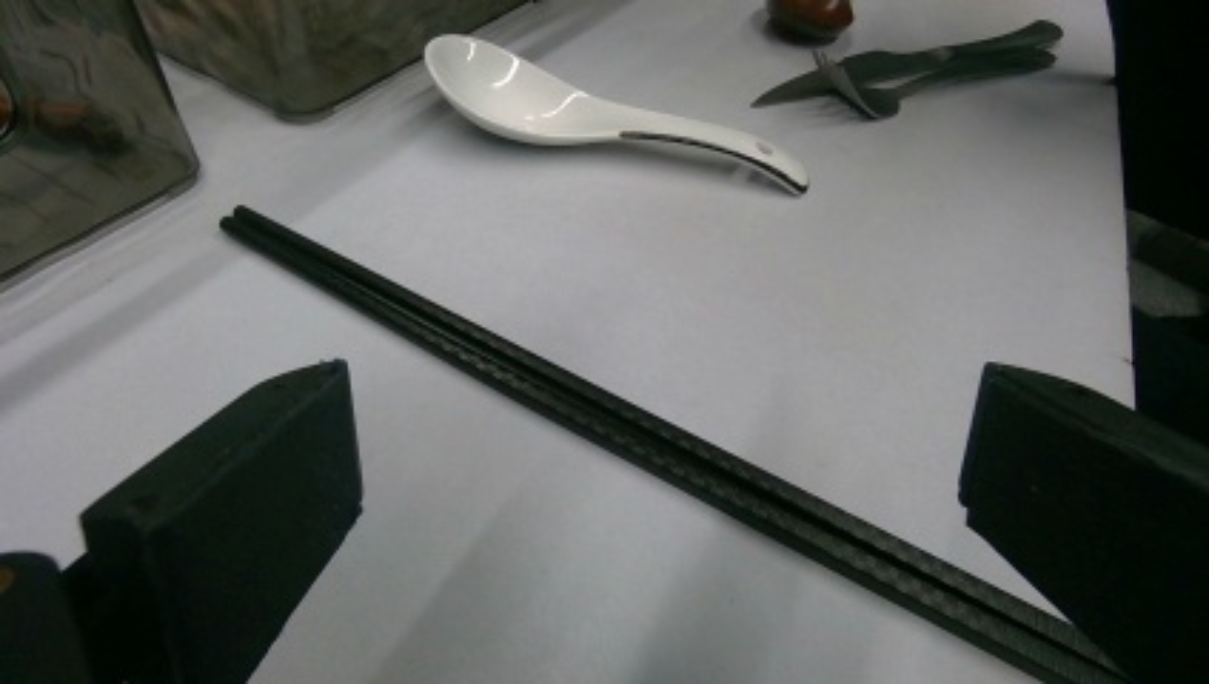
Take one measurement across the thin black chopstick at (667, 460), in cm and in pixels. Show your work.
Real size ≈ 1.3 cm
Edges: (658, 478), (683, 430)
Apparent size = √((683 − 658)² + (478 − 430)²) = 54 px
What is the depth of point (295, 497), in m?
0.072
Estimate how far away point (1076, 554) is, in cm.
6.7
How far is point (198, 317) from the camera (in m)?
0.151
